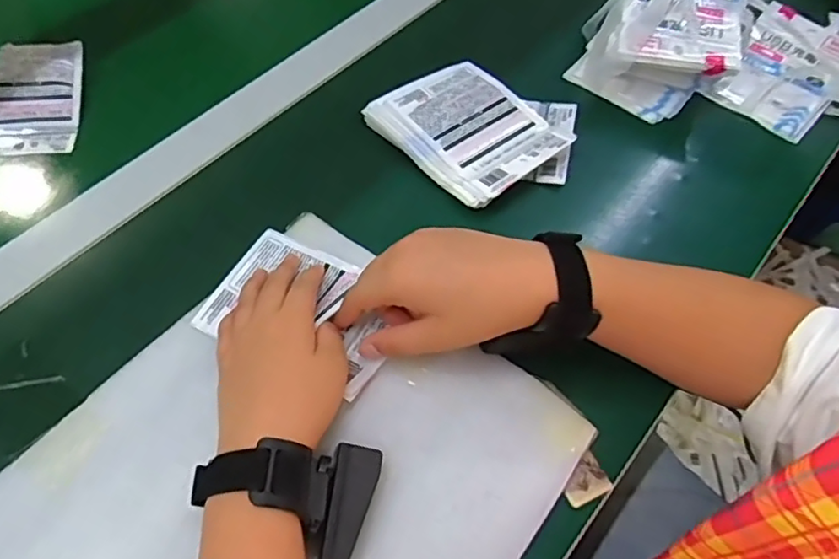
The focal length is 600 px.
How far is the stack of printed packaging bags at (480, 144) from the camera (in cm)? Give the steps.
Edge pixels: (361, 113), (574, 140)
Actual size: about 19.1 cm
Size in pixels = sqrt((574 - 361)^2 + (140 - 113)^2) = 215 px
Depth = focal length * actual size / size in pixels = 600 * 19.1 / 215 = 53.3 cm
